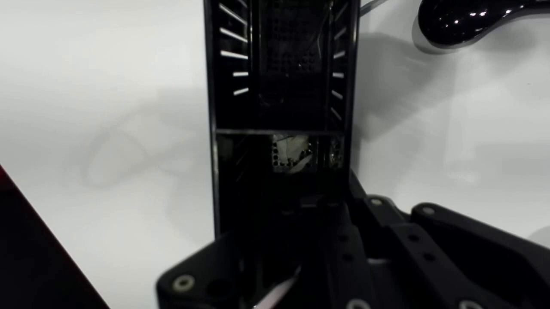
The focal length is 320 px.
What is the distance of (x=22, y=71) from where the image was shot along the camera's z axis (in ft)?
1.483

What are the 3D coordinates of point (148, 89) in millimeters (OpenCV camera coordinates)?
(-168, -87, 413)

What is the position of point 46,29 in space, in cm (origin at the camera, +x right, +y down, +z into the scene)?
(-31.0, -17.0, 42.4)

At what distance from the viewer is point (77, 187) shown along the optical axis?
487 mm

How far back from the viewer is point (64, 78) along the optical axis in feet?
1.439

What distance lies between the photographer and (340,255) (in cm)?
8.9

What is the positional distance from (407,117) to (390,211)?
0.845 feet

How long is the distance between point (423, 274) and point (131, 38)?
427 millimetres

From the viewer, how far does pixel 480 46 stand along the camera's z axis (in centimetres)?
31.7

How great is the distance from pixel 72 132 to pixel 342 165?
456 millimetres

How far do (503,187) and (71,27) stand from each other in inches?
22.06

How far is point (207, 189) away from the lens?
43.4 cm

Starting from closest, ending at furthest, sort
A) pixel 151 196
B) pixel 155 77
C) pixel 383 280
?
pixel 383 280
pixel 155 77
pixel 151 196

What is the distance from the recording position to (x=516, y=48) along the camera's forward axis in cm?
31.0

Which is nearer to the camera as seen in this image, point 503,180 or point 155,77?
point 503,180

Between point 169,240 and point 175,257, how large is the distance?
0.097 feet

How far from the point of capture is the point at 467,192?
0.353 m

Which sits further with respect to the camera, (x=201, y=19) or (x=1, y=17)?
(x=1, y=17)

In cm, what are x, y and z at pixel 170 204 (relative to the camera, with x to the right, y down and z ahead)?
(-15.4, 7.1, 45.6)

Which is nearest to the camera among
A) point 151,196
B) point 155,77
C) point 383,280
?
point 383,280

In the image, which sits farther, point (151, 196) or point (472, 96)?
point (151, 196)

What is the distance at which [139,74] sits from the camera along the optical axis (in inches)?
16.16

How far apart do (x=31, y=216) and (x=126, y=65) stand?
33.2 cm
